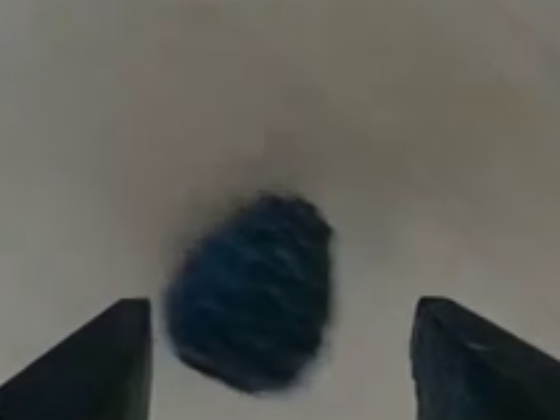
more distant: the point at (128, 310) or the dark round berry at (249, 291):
dark round berry at (249, 291)
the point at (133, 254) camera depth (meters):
0.135
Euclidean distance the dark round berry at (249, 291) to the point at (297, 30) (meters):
0.039
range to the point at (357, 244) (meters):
0.136
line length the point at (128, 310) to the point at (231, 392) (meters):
0.053
